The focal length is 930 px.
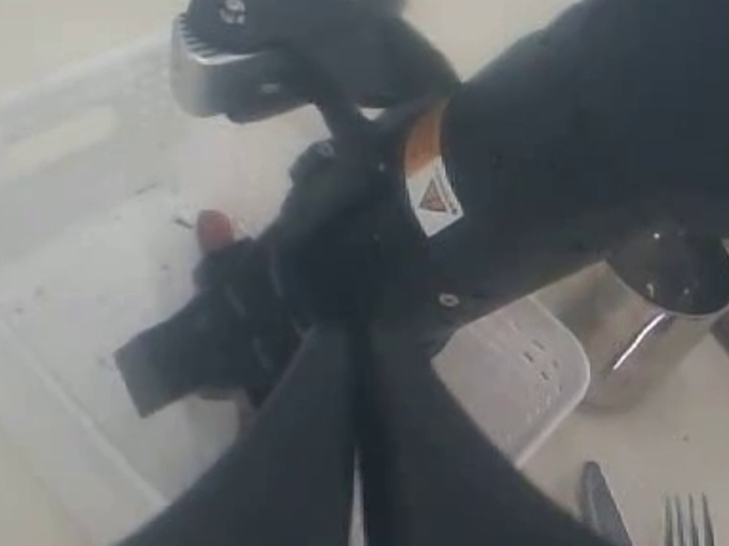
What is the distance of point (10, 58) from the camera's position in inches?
20.06

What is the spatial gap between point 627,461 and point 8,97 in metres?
0.312

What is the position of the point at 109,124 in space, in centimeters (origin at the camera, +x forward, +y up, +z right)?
(45.8, 7.3, -12.6)

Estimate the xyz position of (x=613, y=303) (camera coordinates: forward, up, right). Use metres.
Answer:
(0.403, -0.013, 0.106)

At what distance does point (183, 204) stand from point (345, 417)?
15.37 inches

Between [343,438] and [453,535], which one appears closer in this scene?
[453,535]

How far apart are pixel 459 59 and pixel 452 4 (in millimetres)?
68

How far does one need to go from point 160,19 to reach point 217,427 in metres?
0.284

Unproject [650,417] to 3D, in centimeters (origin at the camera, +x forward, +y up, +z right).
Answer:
(46.2, -6.8, 13.7)

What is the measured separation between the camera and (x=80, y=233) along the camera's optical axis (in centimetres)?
44.5

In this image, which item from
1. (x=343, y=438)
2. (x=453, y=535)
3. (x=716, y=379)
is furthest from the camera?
(x=716, y=379)

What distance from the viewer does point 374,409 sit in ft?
0.314

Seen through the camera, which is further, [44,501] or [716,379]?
[716,379]

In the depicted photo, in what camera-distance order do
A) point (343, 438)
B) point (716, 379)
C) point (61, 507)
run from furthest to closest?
point (716, 379), point (61, 507), point (343, 438)

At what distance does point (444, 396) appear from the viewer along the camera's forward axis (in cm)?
9.8

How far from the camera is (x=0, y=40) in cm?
51.6

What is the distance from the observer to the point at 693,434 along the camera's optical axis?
1.520 feet

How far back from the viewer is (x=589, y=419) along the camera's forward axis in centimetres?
45.2

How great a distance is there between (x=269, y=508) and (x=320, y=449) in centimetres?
1.2

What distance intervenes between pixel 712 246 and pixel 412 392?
361 millimetres

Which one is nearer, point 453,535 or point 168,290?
point 453,535

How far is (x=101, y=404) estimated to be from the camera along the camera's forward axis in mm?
393

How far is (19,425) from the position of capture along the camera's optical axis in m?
0.370
